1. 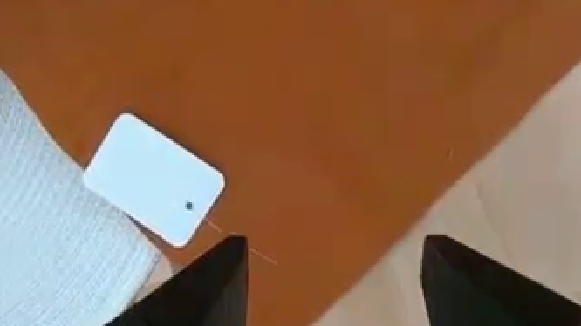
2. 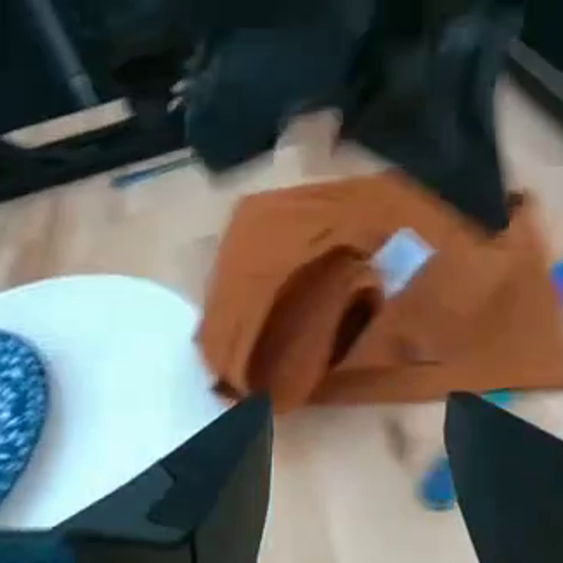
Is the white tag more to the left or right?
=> right
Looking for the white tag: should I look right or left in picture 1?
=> left
